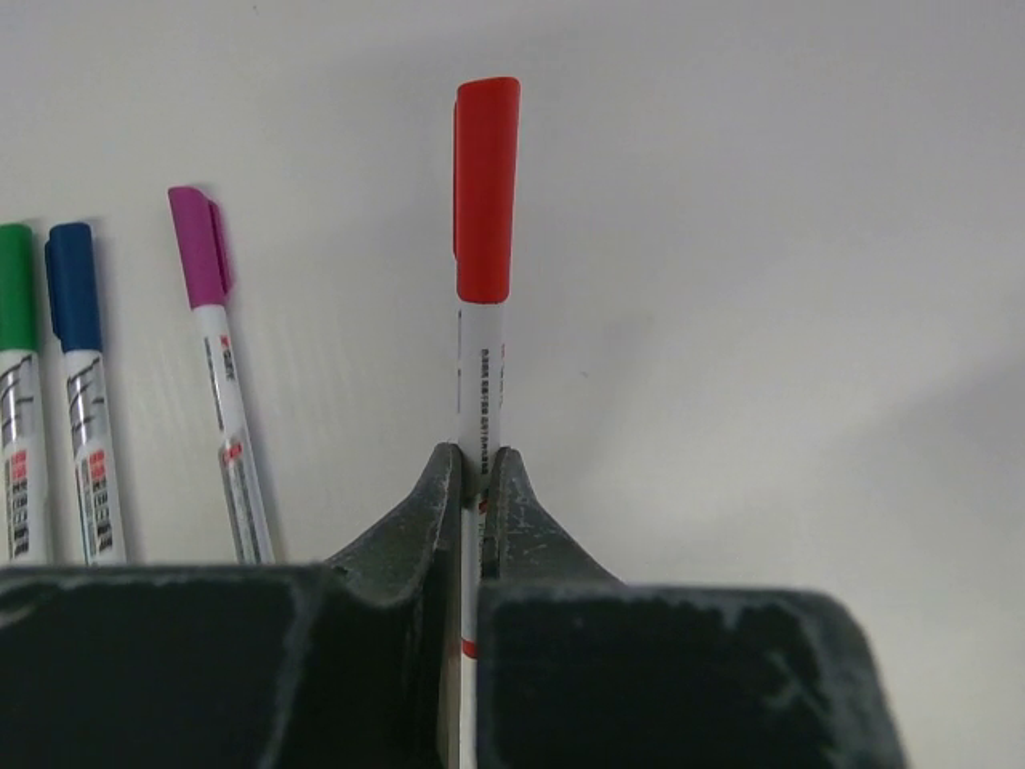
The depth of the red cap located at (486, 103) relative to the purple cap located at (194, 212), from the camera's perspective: closer.
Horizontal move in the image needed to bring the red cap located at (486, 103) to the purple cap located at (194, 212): left.
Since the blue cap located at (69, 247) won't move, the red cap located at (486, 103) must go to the left in the image to meet it.
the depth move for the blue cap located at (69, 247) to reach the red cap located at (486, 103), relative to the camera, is closer
